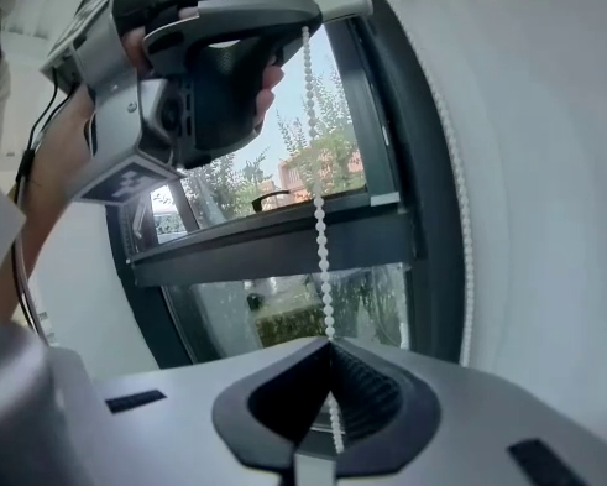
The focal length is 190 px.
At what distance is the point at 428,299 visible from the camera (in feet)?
0.532

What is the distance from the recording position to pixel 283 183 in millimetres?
488

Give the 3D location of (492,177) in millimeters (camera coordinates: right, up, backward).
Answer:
(117, 43, -78)

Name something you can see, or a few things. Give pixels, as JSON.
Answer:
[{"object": "bead chain", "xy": [320, 221]}]

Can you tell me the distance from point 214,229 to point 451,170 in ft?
1.055

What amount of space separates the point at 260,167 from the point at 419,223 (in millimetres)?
452

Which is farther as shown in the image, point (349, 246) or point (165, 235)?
point (165, 235)

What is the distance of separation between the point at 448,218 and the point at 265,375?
175 millimetres

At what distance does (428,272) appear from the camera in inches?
6.01

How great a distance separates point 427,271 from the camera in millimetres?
157

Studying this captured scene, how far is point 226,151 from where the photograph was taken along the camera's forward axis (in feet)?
0.408

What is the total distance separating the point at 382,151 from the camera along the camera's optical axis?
0.586 feet

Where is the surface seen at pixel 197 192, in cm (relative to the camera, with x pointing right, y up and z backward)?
(-37.6, 17.6, -61.5)

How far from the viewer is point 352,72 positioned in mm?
173

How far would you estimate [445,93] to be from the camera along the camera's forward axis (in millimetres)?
100

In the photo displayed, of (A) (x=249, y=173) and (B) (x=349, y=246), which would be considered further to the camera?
(A) (x=249, y=173)

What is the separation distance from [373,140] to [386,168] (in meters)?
0.035

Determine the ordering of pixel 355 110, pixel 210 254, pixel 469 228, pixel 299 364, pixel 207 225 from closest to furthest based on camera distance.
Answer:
pixel 299 364 → pixel 469 228 → pixel 355 110 → pixel 210 254 → pixel 207 225
